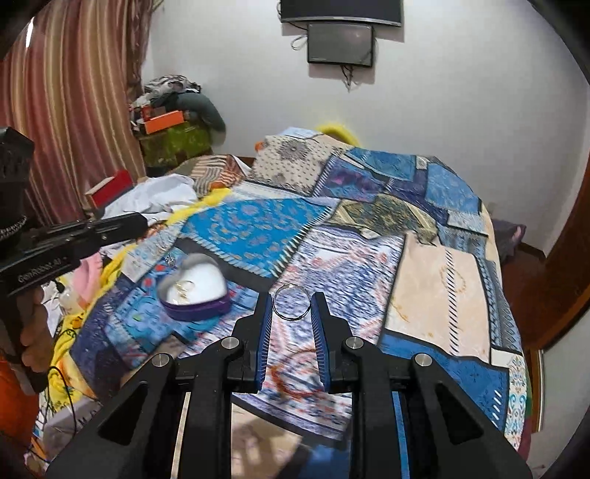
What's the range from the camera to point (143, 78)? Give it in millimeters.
approx. 1359 mm

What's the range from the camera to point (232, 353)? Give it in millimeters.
approx. 72 mm

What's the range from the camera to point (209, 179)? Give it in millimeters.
approx. 1051 mm

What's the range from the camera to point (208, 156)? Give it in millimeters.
approx. 1120 mm

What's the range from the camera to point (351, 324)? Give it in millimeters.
approx. 225 mm

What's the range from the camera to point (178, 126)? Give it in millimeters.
approx. 1323 mm

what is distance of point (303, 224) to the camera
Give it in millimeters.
approx. 418 mm

